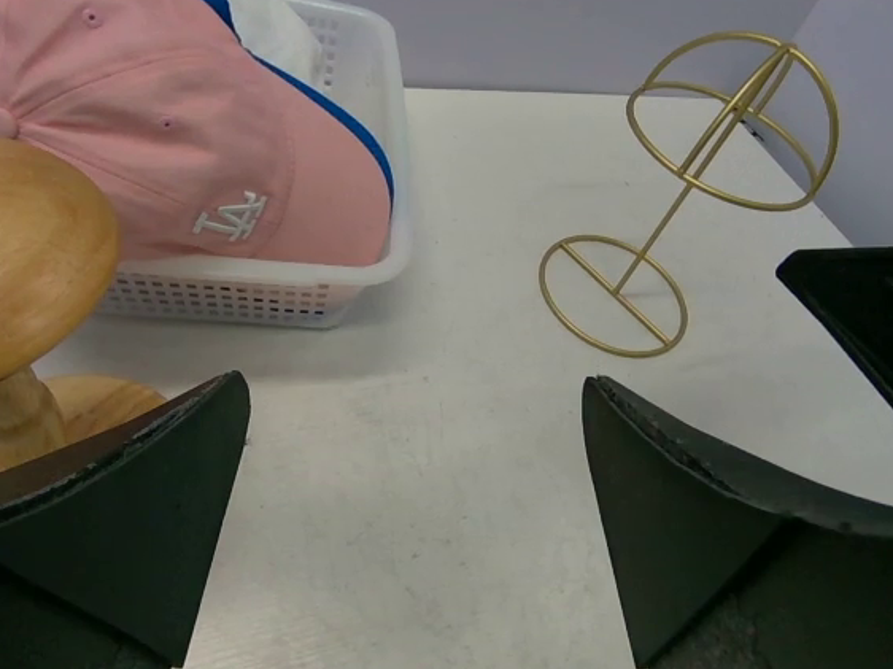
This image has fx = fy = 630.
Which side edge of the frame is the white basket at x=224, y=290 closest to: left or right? left
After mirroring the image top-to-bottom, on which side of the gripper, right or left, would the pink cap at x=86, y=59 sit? left
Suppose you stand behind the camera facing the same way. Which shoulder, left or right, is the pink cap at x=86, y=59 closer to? left
